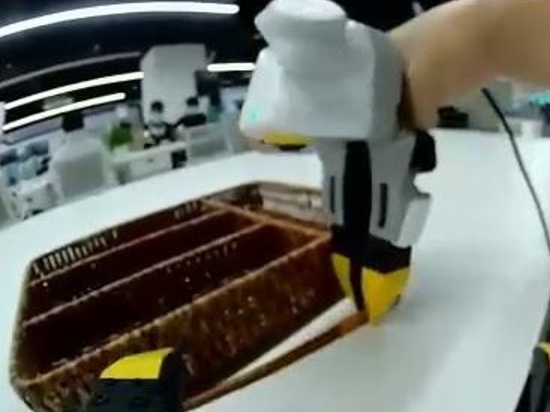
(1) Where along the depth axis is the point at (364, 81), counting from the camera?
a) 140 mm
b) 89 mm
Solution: a)
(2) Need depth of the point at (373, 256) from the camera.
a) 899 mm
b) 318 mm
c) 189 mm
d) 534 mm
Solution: c)
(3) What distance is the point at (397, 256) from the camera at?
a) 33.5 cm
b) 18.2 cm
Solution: b)
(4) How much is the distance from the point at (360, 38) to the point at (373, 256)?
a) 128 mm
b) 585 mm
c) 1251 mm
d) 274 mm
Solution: a)
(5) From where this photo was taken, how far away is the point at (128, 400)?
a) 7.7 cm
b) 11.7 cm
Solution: a)
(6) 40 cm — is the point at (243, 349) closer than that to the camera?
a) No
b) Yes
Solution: b)
